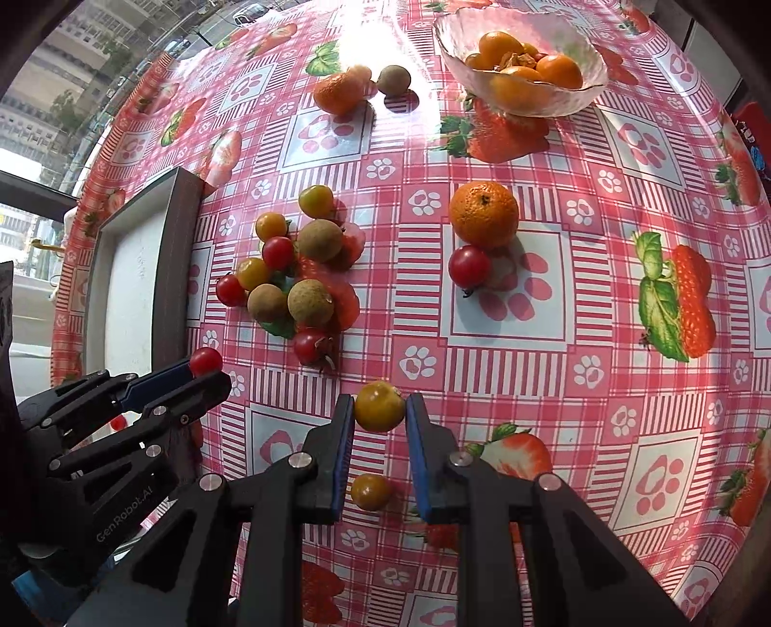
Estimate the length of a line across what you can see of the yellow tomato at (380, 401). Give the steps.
Actual span ≈ 2.1 cm
Edges: (376, 433), (383, 381)
Apparent span = √((383 − 376)² + (433 − 381)²) = 52 px
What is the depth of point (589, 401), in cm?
12.7
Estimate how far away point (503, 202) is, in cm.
12.2
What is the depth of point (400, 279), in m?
0.162
